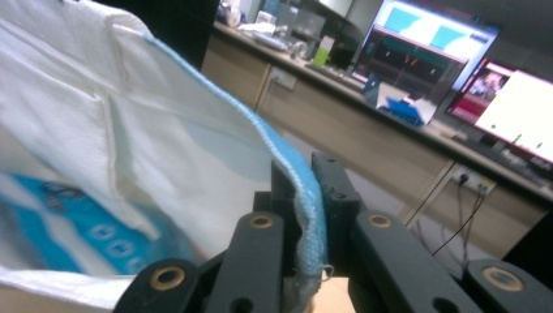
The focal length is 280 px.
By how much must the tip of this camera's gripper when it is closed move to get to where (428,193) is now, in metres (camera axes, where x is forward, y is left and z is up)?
(1.365, -0.789, -0.190)

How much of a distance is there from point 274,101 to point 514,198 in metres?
1.34

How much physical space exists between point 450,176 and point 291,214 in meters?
1.59

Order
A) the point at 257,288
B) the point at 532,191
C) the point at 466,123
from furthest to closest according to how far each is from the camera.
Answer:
the point at 466,123
the point at 532,191
the point at 257,288

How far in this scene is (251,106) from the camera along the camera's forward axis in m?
1.91

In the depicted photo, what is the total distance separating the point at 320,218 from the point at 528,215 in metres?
1.70

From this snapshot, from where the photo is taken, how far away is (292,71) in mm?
1691

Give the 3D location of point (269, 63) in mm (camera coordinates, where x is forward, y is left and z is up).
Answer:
(1748, 41, 573)

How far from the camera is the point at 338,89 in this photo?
1.57 meters

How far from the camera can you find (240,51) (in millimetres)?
1831

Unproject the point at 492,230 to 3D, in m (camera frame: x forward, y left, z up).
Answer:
(1.387, -1.067, -0.365)

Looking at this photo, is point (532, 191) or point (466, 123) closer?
point (532, 191)

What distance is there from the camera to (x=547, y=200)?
1246 millimetres

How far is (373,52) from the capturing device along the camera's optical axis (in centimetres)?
194.8

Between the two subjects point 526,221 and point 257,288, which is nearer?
point 257,288

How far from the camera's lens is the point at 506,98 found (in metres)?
1.58

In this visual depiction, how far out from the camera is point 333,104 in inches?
63.72

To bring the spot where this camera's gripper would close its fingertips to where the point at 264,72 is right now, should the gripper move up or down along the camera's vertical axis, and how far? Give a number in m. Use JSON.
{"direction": "up", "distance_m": 0.535}

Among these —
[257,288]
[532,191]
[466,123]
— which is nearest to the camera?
[257,288]

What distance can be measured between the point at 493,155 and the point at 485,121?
29.9cm

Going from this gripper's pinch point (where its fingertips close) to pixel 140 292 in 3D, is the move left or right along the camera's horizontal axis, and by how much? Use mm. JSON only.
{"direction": "left", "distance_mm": 34}

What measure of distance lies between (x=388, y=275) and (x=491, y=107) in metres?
2.02

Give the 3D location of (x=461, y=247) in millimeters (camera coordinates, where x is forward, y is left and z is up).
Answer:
(1481, -974, -479)

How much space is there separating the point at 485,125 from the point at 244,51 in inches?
60.21

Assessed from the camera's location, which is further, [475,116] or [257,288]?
[475,116]

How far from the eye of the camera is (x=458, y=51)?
66.83 inches

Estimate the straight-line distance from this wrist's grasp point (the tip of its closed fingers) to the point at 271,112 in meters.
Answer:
1.76
